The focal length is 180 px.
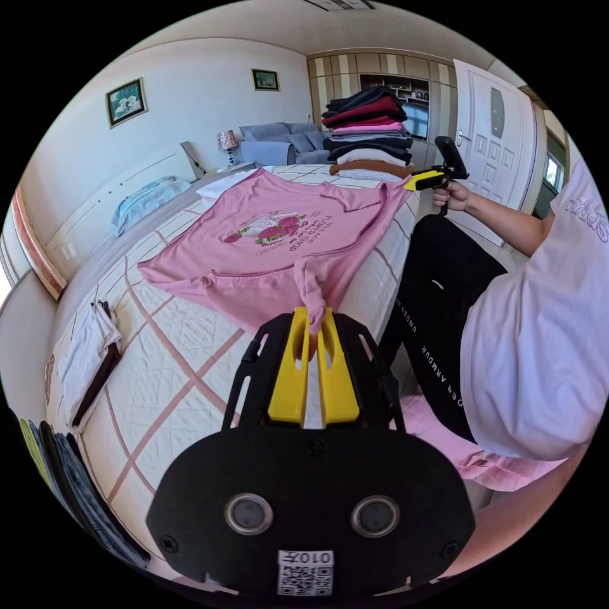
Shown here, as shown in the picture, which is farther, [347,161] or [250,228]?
[347,161]

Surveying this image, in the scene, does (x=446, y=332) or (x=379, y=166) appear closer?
(x=446, y=332)

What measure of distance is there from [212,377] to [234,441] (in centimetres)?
18.5

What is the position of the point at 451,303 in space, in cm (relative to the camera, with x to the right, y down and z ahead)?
(31.6, -1.4, 31.0)

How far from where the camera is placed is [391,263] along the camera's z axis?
0.353 meters

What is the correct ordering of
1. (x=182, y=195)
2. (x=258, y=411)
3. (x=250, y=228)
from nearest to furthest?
(x=258, y=411)
(x=250, y=228)
(x=182, y=195)

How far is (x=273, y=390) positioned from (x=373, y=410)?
42 millimetres

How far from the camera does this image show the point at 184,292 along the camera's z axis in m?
0.287

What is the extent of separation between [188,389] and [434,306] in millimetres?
480

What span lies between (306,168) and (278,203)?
0.628 meters

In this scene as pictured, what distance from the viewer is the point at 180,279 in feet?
1.081

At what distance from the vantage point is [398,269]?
1.236ft

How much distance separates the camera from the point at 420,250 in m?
0.439

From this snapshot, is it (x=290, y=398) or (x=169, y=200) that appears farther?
(x=169, y=200)

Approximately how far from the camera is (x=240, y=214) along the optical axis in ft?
1.567

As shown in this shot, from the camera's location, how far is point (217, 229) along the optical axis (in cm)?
44.0

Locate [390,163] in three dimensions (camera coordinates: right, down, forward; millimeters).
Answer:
(344, -598, 532)

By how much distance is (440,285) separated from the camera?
0.389 meters

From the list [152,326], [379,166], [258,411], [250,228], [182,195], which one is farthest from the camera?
[182,195]

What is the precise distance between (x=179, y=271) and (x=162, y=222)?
25.91 inches

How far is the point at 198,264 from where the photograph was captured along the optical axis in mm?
351

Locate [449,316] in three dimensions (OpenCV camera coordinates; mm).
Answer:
(294, 14, 296)

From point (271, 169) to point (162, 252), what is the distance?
1.744 ft
